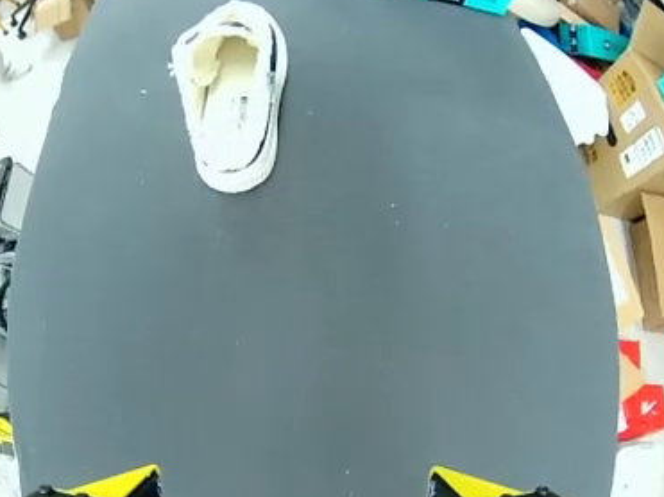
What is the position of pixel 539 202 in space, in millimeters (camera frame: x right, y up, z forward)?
(238, 63, 387)

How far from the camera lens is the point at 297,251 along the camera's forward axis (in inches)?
13.43

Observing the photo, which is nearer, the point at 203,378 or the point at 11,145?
the point at 203,378

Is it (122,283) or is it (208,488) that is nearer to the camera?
(208,488)

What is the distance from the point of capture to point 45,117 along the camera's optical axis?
4.224 ft

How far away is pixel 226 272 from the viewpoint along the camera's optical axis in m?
0.33

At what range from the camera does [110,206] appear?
1.129ft

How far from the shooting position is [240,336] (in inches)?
12.31

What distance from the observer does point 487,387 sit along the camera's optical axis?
31.6cm

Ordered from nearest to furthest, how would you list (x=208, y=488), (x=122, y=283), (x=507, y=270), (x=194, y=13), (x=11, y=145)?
(x=208, y=488)
(x=122, y=283)
(x=507, y=270)
(x=194, y=13)
(x=11, y=145)

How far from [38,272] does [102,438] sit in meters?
0.20

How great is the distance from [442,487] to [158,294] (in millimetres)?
305

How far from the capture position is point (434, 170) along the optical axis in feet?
1.25

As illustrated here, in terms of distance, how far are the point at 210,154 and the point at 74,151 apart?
0.20 metres

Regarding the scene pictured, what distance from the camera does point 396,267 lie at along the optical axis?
0.34m

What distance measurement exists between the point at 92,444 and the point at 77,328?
117mm

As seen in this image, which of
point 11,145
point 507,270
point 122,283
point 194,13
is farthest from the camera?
point 11,145

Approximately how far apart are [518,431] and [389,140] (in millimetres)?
322

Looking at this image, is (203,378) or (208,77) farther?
(208,77)

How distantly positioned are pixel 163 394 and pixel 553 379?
385 millimetres

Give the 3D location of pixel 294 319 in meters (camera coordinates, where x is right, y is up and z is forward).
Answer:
(-0.032, -0.061, 0.321)

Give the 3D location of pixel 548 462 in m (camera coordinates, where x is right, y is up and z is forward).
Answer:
(0.235, -0.203, 0.297)

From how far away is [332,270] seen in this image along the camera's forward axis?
338 mm
